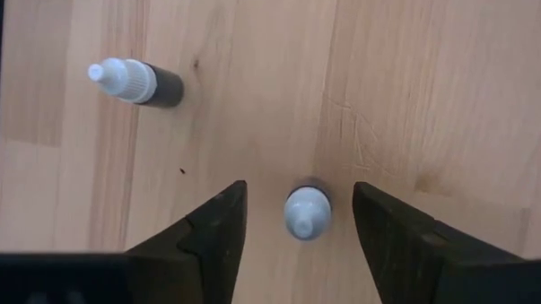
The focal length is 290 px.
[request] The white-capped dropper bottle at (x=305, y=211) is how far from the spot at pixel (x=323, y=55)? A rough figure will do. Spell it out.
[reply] Three inches
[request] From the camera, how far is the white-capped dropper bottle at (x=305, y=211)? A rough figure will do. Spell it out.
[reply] Four inches
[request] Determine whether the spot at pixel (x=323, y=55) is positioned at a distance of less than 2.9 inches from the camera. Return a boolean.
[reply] False
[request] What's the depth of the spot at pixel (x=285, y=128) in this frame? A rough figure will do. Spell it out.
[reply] Six inches
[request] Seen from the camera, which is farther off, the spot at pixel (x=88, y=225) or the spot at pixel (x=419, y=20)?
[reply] The spot at pixel (x=88, y=225)
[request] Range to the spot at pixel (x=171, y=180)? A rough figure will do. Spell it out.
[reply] Six inches
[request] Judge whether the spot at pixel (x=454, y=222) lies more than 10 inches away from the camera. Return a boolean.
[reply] False
